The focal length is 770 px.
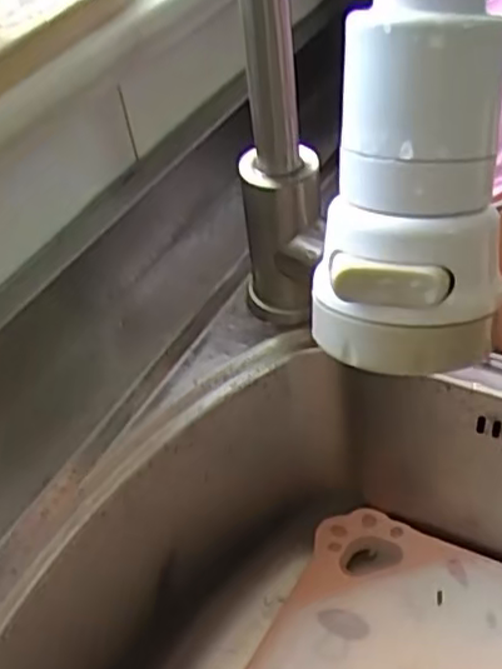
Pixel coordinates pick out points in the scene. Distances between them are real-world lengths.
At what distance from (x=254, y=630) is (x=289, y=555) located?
0.058 m

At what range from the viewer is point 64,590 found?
43.6 cm

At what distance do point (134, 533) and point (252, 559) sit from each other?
0.123 metres

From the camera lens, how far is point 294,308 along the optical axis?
0.478 metres

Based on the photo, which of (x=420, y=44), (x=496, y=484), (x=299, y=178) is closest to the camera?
(x=420, y=44)

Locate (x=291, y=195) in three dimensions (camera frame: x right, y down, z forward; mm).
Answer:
(23, -75, 425)

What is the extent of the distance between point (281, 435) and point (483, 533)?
160 millimetres

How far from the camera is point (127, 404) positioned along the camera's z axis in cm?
44.3

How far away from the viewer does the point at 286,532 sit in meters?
0.543

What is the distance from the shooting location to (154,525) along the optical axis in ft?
1.477

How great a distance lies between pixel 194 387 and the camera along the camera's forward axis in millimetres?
458

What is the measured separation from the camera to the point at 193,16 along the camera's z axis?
0.482 metres

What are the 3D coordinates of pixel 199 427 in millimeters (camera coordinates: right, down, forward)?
(-30, 56, 457)

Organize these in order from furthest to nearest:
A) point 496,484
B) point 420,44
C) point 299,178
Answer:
point 496,484 > point 299,178 > point 420,44

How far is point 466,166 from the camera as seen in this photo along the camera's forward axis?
188mm

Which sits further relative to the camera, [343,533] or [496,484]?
[343,533]

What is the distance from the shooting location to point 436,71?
7.07 inches

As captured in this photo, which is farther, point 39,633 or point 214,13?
point 214,13

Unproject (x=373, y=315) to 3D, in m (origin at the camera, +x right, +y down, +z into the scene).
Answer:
(0.032, -0.005, 0.198)

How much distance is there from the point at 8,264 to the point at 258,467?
0.647ft

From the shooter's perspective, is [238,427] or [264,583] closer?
[238,427]

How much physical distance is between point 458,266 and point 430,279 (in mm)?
11

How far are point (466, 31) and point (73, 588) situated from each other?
1.213ft
